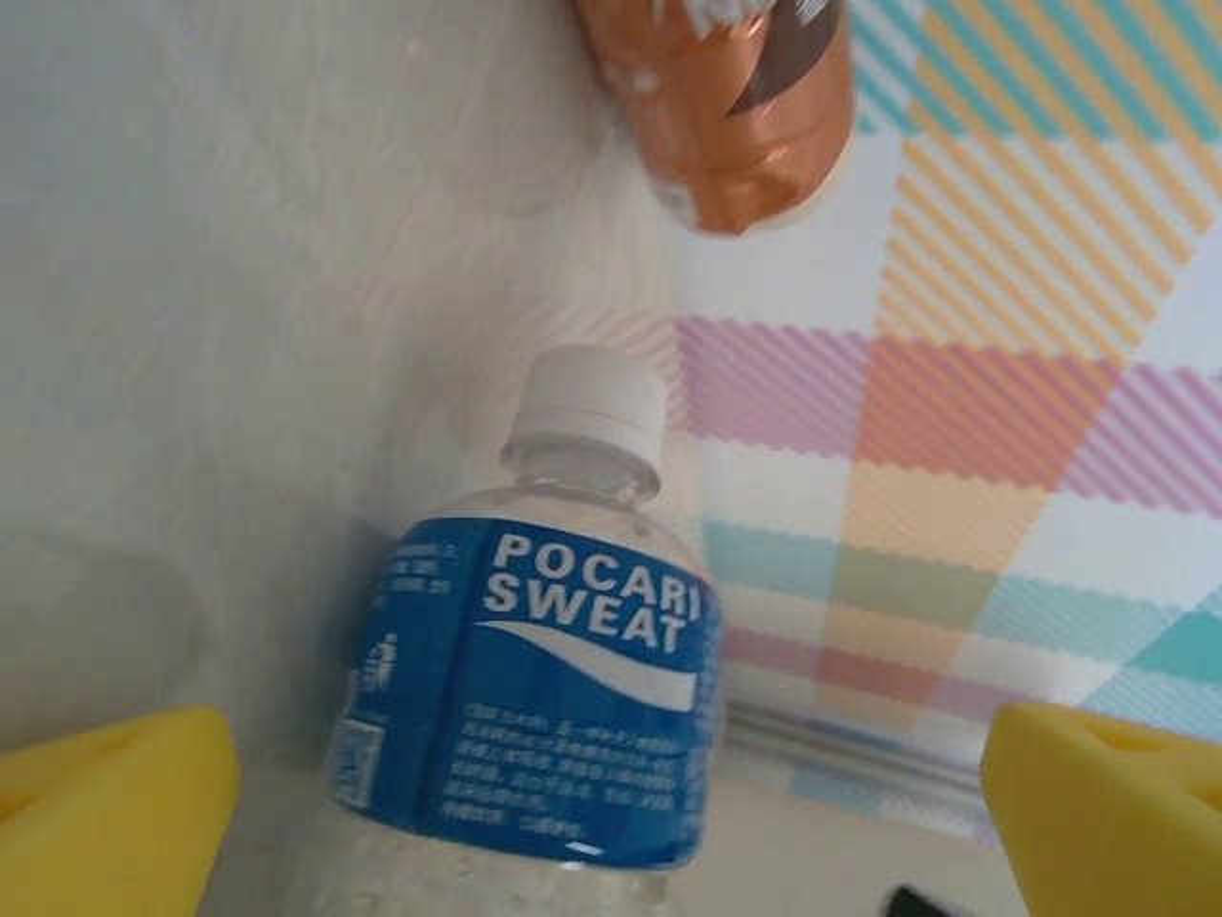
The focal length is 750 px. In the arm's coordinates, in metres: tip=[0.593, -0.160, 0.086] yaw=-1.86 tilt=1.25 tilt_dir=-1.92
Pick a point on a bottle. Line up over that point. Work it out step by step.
Bottle: pixel (524, 736)
Spot straight below the gripper: (227, 643)
Offset right in the image ≈ 0.006 m
Offset up in the image ≈ -0.011 m
Image right, in the arm's axes = (cos(yaw), sin(yaw)) = (cos(-1.86), sin(-1.86)) = (-0.285, -0.958)
Image up, in the arm's axes = (-sin(yaw), cos(yaw)) = (0.958, -0.285)
Move = offset right × image right + offset up × image up = 0.006 × (-0.285, -0.958) + (-0.011) × (0.958, -0.285) = (-0.012, -0.003) m
Goal = tip + move = (0.593, -0.160) + (-0.012, -0.003) = (0.581, -0.163) m
Distance to move = √((-0.012)² + (-0.003)²) = 0.012 m
Lined up to begin with (within 0.02 m)? 0.012 < 0.02, so yes
